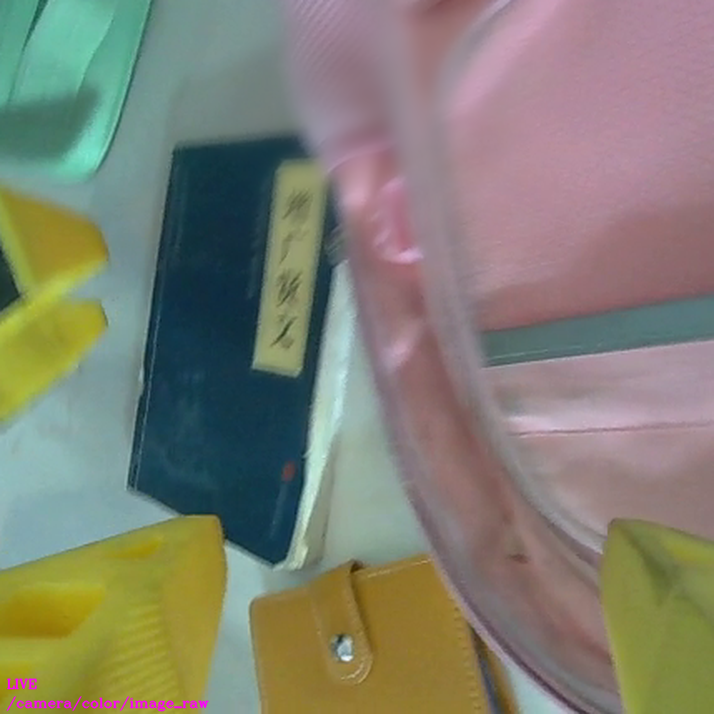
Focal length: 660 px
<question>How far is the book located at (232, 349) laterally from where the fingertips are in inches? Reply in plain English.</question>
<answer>3.3 inches left.</answer>
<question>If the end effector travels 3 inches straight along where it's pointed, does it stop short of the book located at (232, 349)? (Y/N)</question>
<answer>Y</answer>
